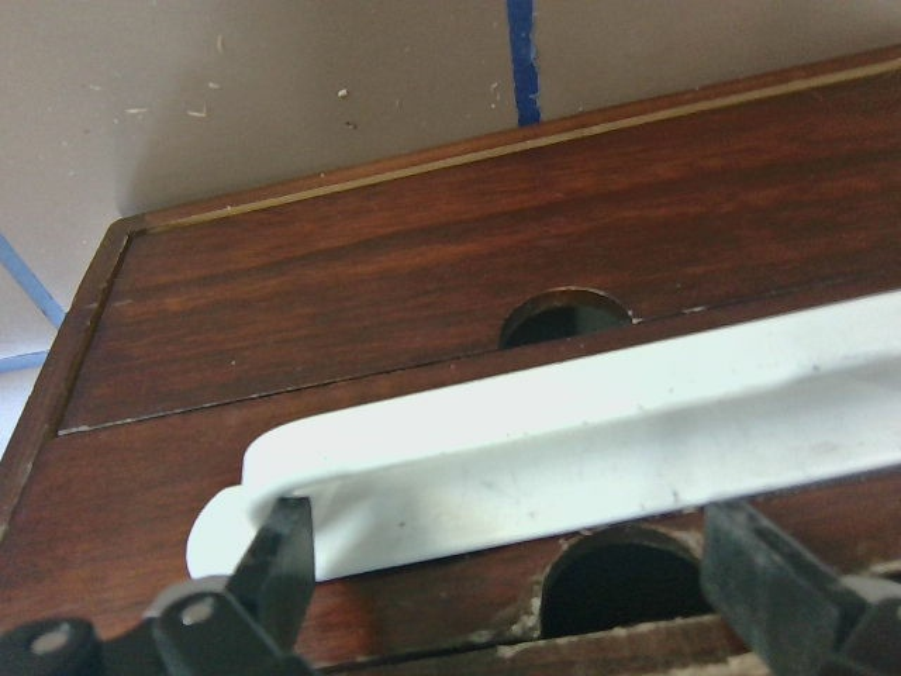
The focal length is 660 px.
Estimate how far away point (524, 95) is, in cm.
26.2
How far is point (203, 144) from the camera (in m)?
0.264
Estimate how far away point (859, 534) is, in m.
0.134
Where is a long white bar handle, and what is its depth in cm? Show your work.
Pixel: (565, 452)
Opposite edges: (531, 369), (566, 531)
Size in the image = √((566 − 531)² + (531 − 369)²) = 166 px
Actual size ≈ 3.8 cm
Distance from the camera = focal length × actual size ÷ size in the image = 660 × 3.8 ÷ 166 = 15.1 cm
